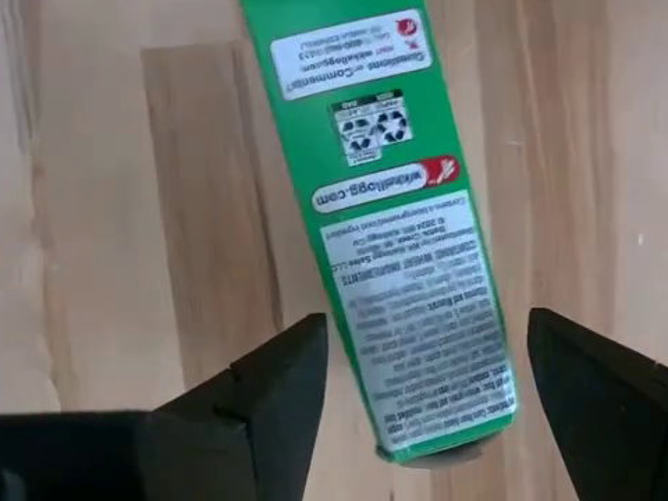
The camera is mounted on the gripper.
Q: The green box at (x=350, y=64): does the gripper go up or down in its camera picture to point straight at it?
A: Up.
Q: Forward gap along the tool axis between gripper tips and the green box (inches)?
A: About 0.4 in.
Q: what's the side-to-side gap from the fingers to the green box
[inches]
A: Left: 0.8 in.
